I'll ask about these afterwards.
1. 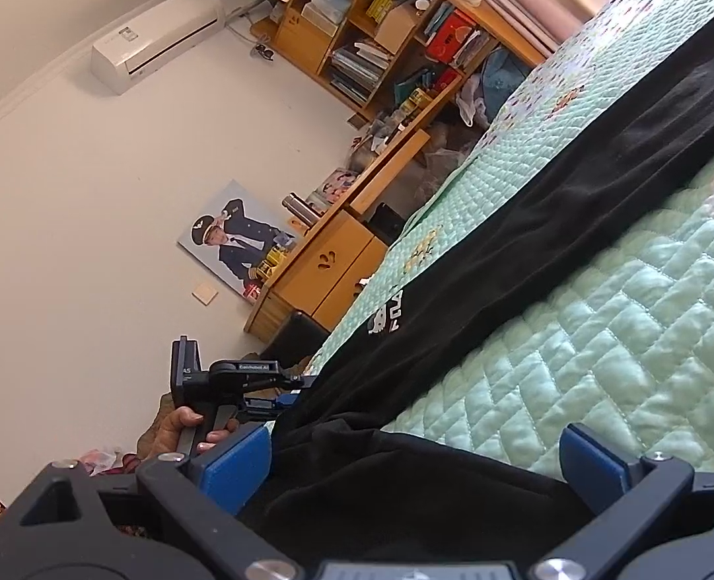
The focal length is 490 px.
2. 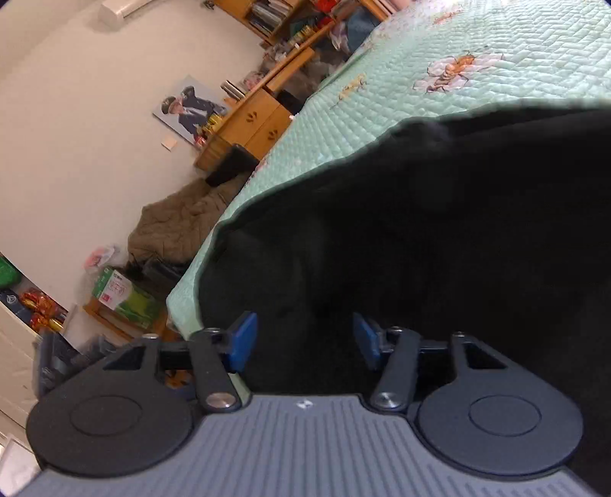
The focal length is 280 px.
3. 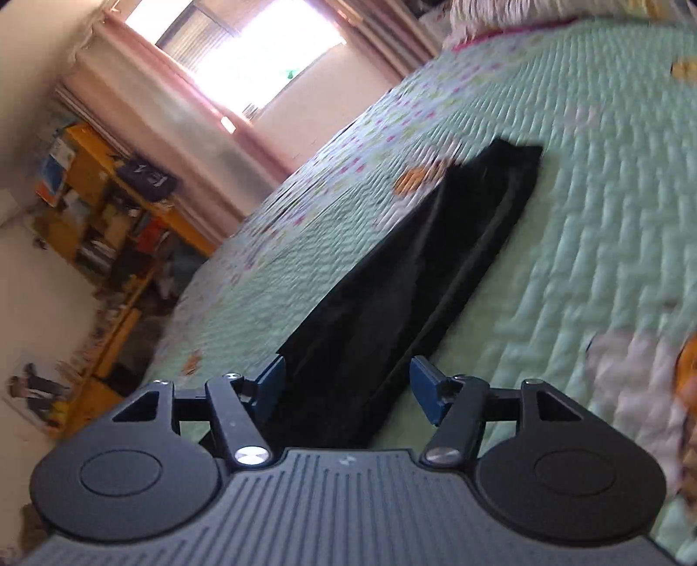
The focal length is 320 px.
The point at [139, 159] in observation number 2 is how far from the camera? 1.65 meters
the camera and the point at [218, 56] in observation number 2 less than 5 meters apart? yes
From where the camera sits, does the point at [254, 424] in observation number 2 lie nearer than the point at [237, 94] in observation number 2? yes
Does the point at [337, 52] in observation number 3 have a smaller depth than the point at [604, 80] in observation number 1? no
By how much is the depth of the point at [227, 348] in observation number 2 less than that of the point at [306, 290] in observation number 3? 0.32 meters
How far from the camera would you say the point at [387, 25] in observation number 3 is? 1.53 meters
